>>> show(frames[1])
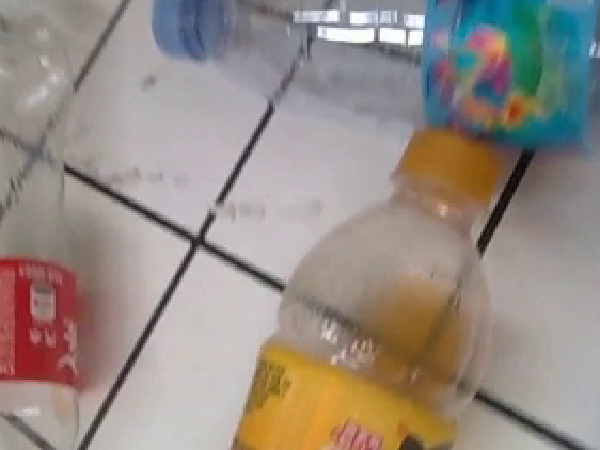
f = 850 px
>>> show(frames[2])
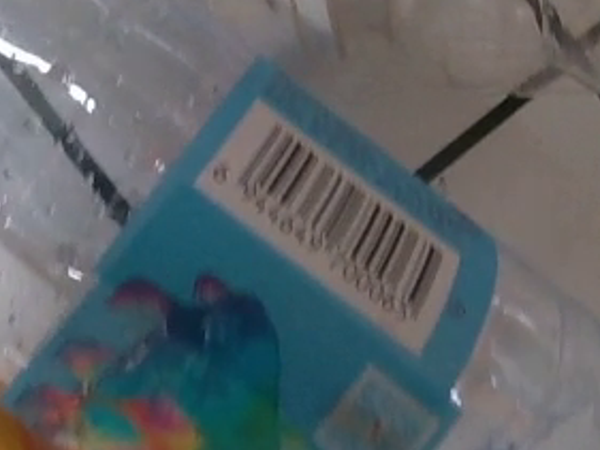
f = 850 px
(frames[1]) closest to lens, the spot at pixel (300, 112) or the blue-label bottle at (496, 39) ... the blue-label bottle at (496, 39)
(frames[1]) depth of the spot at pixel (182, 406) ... 31.7 centimetres
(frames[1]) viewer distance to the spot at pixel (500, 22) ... 24.1 centimetres
